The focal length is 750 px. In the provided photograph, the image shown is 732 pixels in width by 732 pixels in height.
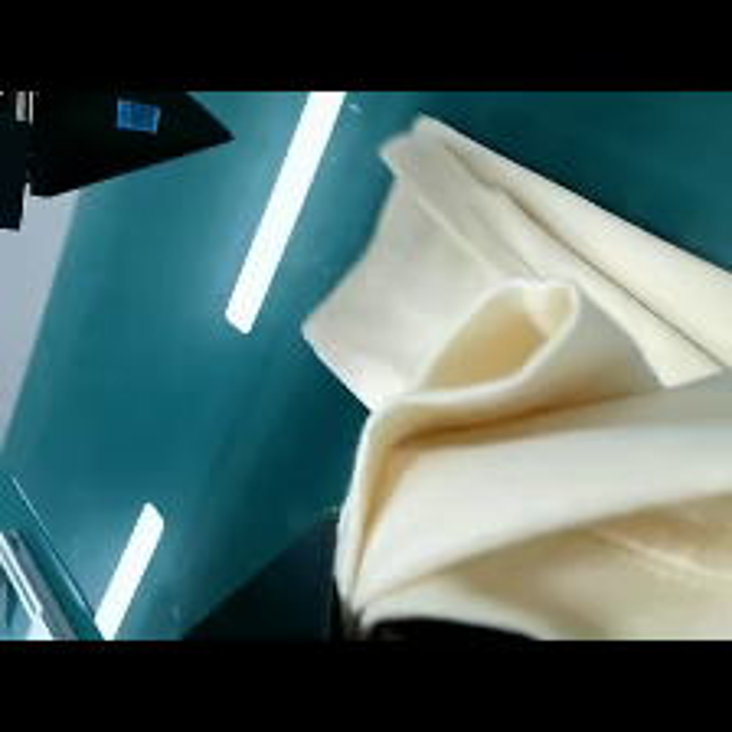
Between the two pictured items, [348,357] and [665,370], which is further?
[348,357]

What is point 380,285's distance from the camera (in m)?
0.454

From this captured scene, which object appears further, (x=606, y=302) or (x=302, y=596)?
(x=606, y=302)

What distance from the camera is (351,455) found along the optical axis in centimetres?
46.8

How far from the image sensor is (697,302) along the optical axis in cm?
32.4

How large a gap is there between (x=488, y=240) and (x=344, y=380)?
12.4 centimetres

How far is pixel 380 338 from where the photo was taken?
1.480 ft

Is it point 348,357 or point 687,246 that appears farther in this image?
point 348,357

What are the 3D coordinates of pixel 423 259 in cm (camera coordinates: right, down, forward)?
(6.1, -8.5, 43.2)

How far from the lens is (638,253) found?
34.3 centimetres

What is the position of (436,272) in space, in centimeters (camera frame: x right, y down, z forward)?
(6.7, -7.6, 42.6)

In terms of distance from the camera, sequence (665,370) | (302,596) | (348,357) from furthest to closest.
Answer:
(348,357), (665,370), (302,596)

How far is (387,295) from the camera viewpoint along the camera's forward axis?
0.450 m

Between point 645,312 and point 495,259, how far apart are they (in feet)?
0.281

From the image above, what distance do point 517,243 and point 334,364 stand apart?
0.455 ft

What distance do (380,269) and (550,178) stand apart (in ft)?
0.370

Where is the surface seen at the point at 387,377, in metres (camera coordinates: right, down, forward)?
(0.041, -0.017, 0.442)

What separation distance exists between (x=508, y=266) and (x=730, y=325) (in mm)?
111

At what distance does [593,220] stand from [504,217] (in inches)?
1.91

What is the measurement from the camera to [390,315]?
44.7 cm

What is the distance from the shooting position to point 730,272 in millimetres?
323

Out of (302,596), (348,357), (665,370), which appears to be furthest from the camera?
(348,357)

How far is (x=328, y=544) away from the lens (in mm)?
144
